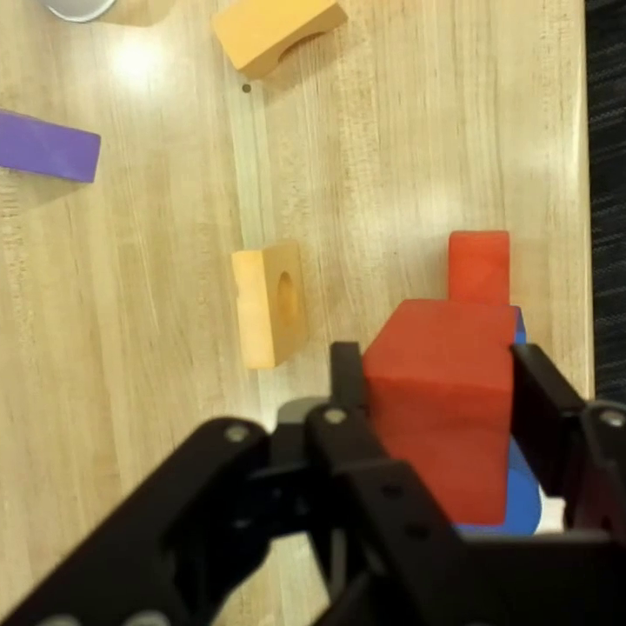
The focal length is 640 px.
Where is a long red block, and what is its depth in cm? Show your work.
Position in the image: (478, 265)
Endpoints: (448, 267), (509, 267)
Apparent size = 509 - 448 = 61 px
Physical size ≈ 3.7 cm
Depth = focal length × physical size / apparent size = 640 × 3.7 / 61 = 38.8 cm
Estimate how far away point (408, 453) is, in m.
0.152
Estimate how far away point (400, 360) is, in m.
0.159
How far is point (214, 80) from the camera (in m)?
0.456
